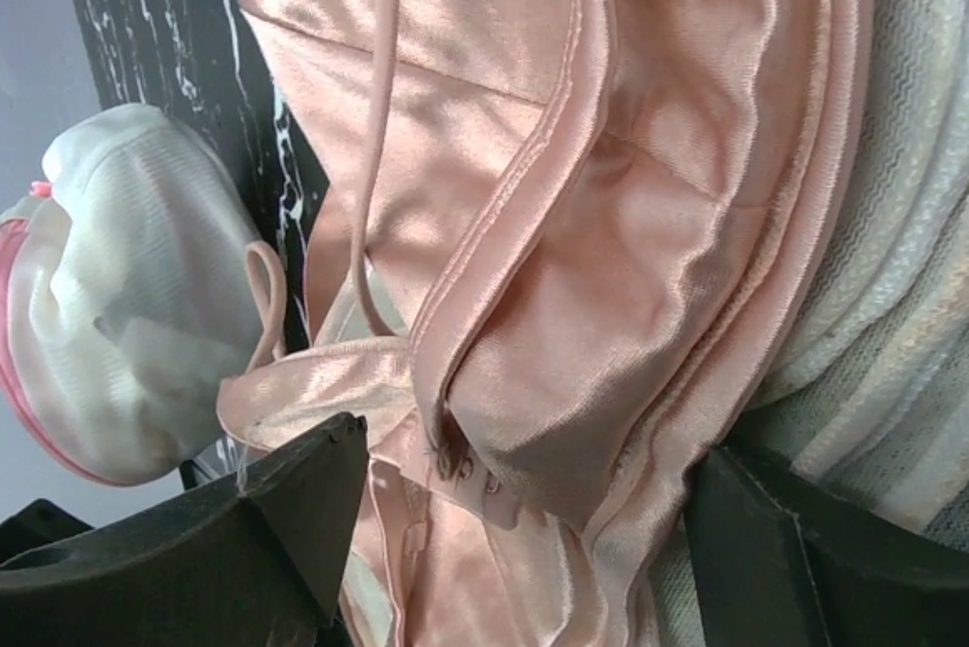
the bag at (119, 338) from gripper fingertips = 21.9 centimetres
